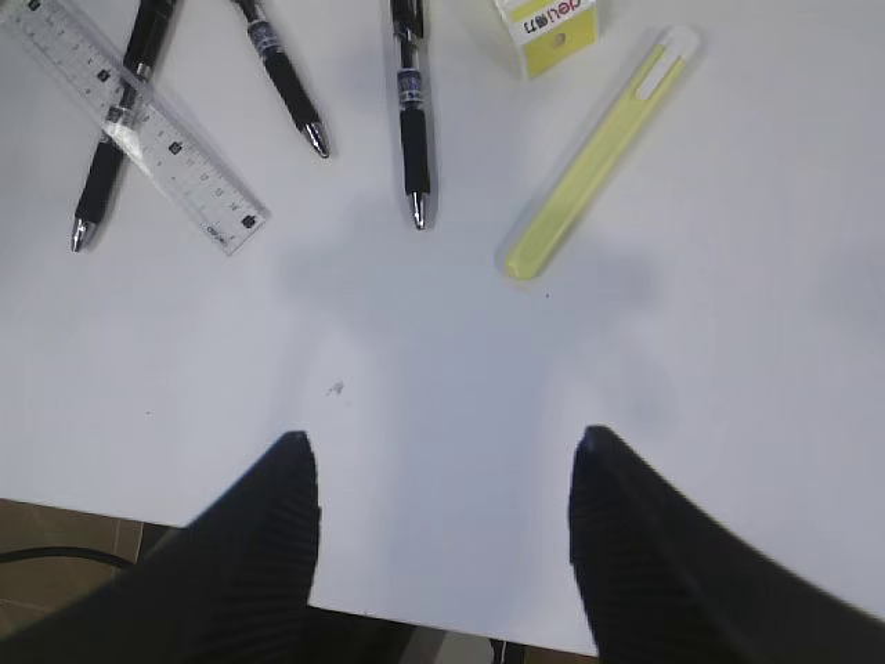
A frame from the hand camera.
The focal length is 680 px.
Tell me whether the jaws would still fall short of the black pen at <263, 35> once pushed 200 mm along their axis.
yes

Find the offset of the yellow-green knife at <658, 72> from the fingertip point, expressed in the gripper frame. Use a full sentence.
Getting the fingertips onto the yellow-green knife requires moving 97 mm to the right, 44 mm up and 202 mm forward.

Can you confirm the black pen at <263, 35> lies to the right of the end effector?
no

